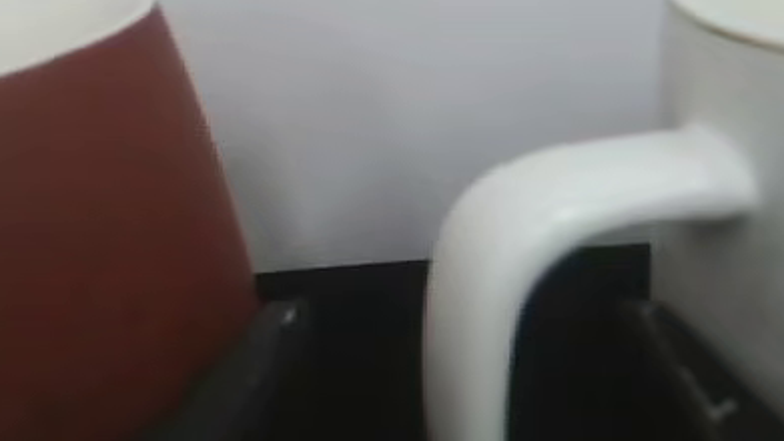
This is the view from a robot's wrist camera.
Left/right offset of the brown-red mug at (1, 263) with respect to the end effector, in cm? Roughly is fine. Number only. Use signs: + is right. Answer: -6
